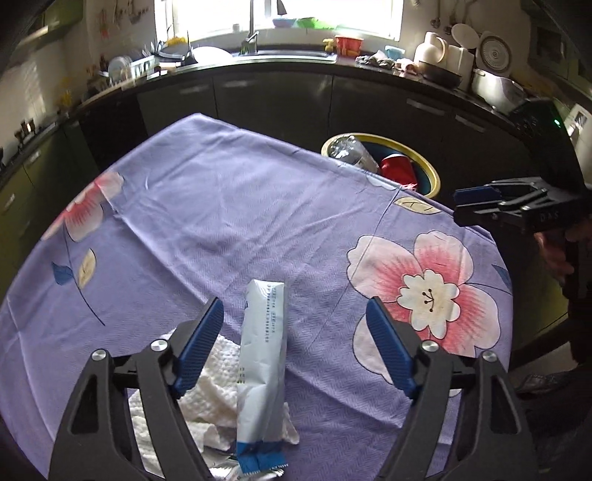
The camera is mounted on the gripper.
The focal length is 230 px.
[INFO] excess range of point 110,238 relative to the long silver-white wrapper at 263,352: 0.08 m
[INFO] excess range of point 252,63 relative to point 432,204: 0.31 m
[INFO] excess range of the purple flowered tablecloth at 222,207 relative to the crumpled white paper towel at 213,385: 0.12 m
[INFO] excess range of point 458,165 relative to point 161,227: 0.45 m
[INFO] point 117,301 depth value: 0.16 m
